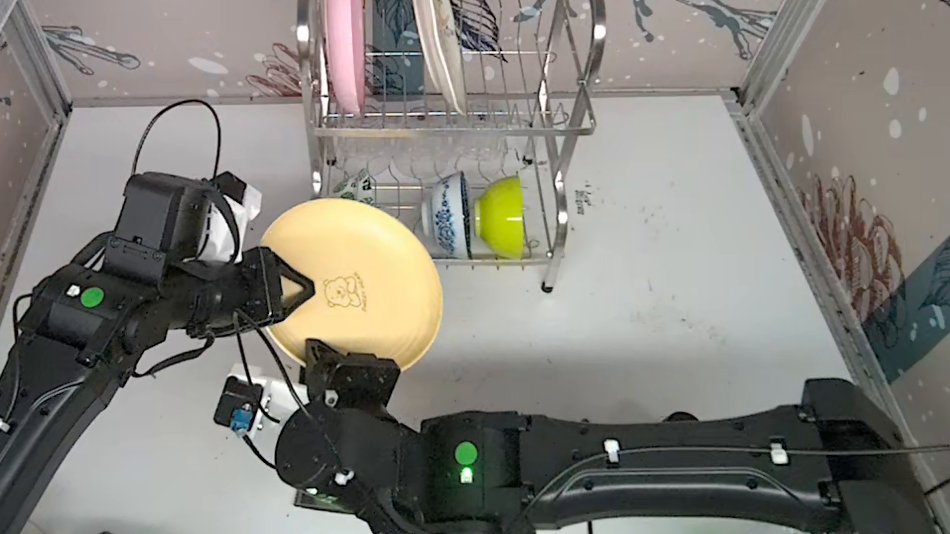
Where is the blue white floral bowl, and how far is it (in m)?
(452, 220), 0.912 m
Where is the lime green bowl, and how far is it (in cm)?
(500, 215), 94.1 cm
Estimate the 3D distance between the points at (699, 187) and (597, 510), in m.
0.771
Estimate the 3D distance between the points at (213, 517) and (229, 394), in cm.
34.9
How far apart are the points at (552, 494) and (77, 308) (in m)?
0.336
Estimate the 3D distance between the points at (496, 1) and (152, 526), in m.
0.855
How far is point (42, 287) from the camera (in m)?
0.523
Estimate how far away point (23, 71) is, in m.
1.184
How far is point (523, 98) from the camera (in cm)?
106.5
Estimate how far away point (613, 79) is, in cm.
126.0
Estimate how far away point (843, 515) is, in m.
0.406
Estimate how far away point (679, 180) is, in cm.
112.6
